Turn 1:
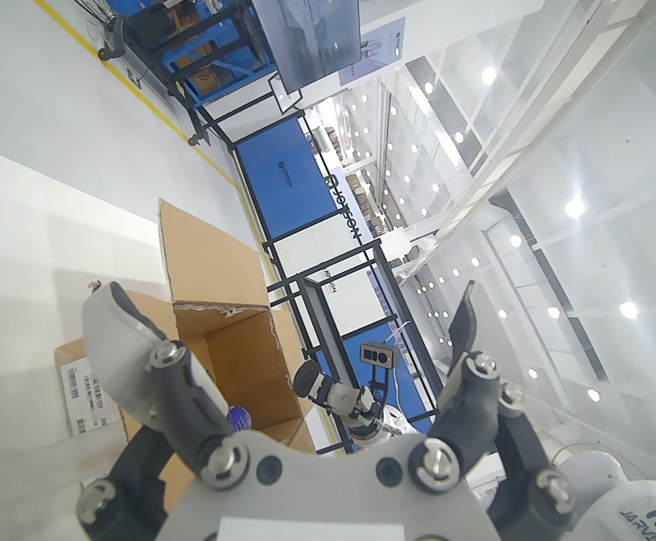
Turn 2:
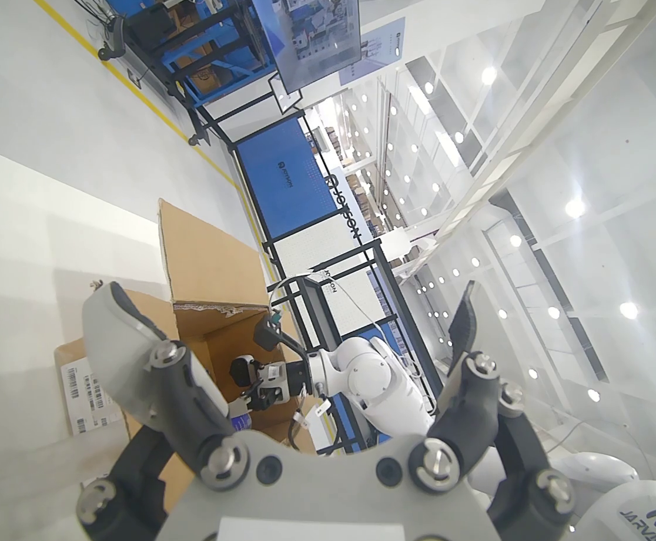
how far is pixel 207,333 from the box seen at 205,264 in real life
0.28 m.

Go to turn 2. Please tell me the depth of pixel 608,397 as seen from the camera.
4.32 m.

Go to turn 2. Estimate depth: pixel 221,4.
2.27 m.

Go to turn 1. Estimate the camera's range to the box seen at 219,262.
0.42 m.

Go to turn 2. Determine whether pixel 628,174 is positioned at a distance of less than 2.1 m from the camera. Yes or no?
No.

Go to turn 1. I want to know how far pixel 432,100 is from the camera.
4.56 m.

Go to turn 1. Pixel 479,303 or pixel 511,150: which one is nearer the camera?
Pixel 479,303.

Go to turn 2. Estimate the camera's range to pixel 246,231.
3.24 m.

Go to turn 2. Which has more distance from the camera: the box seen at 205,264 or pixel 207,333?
Pixel 207,333.

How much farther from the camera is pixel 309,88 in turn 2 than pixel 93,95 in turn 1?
1.88 m.

